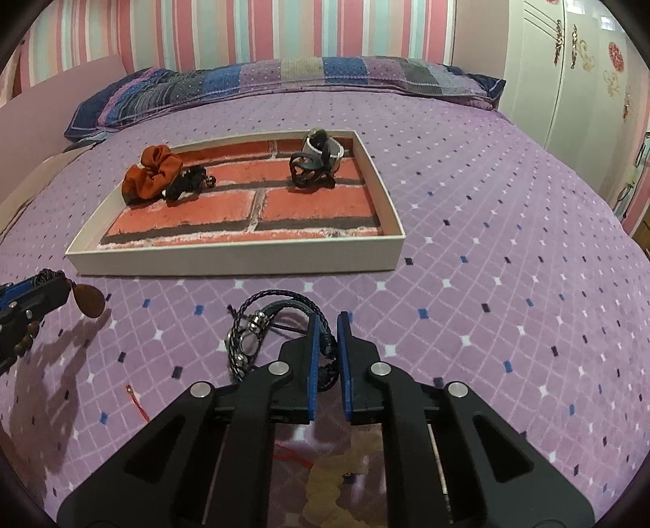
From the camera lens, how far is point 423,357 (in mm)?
139

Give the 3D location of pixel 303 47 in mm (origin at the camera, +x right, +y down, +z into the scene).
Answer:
(-125, -1271, 1115)

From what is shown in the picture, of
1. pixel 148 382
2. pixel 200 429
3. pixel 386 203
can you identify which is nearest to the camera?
pixel 200 429

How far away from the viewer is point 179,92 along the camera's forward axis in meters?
0.76

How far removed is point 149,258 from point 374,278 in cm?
18.0

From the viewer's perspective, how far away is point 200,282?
18.2cm

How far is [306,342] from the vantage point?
3.50 inches

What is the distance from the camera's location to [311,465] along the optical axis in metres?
0.10

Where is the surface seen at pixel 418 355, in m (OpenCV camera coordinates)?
(0.058, 0.060, 0.140)

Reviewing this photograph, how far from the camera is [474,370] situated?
0.414ft

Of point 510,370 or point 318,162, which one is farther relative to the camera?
point 318,162

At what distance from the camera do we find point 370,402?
0.06 metres

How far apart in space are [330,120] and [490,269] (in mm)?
423

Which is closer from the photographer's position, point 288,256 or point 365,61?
point 288,256

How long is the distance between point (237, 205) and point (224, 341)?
0.16 metres

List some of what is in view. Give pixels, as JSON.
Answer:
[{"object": "black multi-strand braided bracelet", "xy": [260, 325]}, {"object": "brown teardrop pendant", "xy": [90, 303]}]

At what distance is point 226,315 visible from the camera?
0.530 ft

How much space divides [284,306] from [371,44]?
1.65 metres
